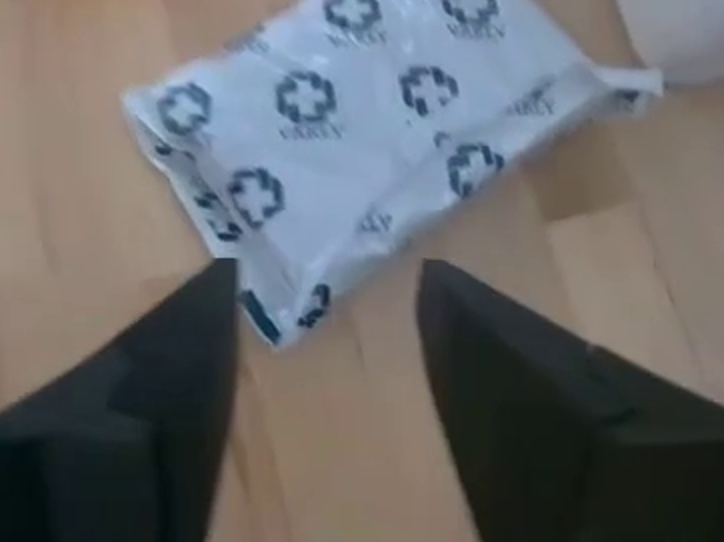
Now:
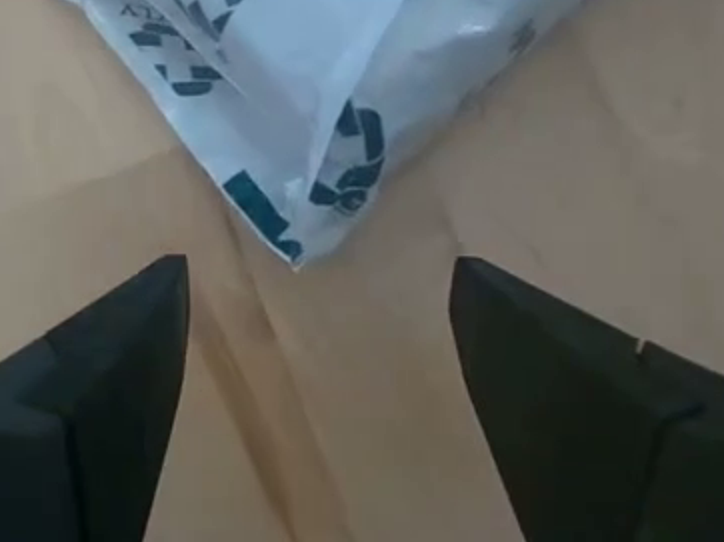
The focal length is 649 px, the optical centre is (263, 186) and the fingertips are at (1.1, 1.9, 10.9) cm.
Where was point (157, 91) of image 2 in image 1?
[206, 234]
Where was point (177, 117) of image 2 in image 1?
[215, 250]
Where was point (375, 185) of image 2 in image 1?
[322, 317]
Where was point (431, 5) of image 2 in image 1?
[361, 238]
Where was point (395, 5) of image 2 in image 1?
[345, 236]
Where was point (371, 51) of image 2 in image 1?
[332, 256]
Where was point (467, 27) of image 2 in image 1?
[376, 250]
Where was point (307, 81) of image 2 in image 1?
[297, 265]
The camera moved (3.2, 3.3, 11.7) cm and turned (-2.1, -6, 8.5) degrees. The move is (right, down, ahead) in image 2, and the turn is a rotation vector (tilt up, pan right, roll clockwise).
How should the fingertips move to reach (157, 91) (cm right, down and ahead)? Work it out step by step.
In image 1: (206, 234)
Lens distortion: small
Corrected for the turn = (206, 234) rotated by (2.1, 6, -8.5) degrees = (280, 213)
Shift in x = 280 − 157 = 123 px
Pixels from centre = 280 − 263 = 17 px
Depth = (focal length × move right − pixels from centre × move ahead) ÷ shift = (649 × 3.2 − 17 × 11.7) ÷ 123 = (2076.8 − 198.9) ÷ 123 = 1877.9 ÷ 123 = 15.3 cm
Right of the camera = (x − centre x) × depth ÷ focal length = (157 − 263) × 15.3 ÷ 649 = -2.5 cm
Down from the camera = (y − centre y) × depth ÷ focal length = (91 − 186) × 15.3 ÷ 649 = -2.2 cm
Offset = (right, down, depth) − fingertips = (-2.5, -2.2, 15.3) − (1.1, 1.9, 10.9) = (-3.6, -4.1, 4.4) cm
Between the fingers? no
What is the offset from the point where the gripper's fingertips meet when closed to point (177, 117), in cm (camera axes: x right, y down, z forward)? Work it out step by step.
In image 1: (215, 250)
Lens distortion: small
Corrected for the turn = (215, 250) rotated by (2.1, 6, -8.5) degrees = (291, 227)
Shift in x = 291 − 177 = 114 px
Pixels from centre = 291 − 263 = 28 px
Depth = (focal length × move right − pixels from centre × move ahead) ÷ shift = (649 × 3.2 − 28 × 11.7) ÷ 114 = (2076.8 − 327.6) ÷ 114 = 1749.2 ÷ 114 = 15.3 cm
Right of the camera = (x − centre x) × depth ÷ focal length = (177 − 263) × 15.3 ÷ 649 = -2.0 cm
Down from the camera = (y − centre y) × depth ÷ focal length = (117 − 186) × 15.3 ÷ 649 = -1.6 cm
Offset = (right, down, depth) − fingertips = (-2.0, -1.6, 15.3) − (1.1, 1.9, 10.9) = (-3.1, -3.5, 4.4) cm
Between the fingers? no
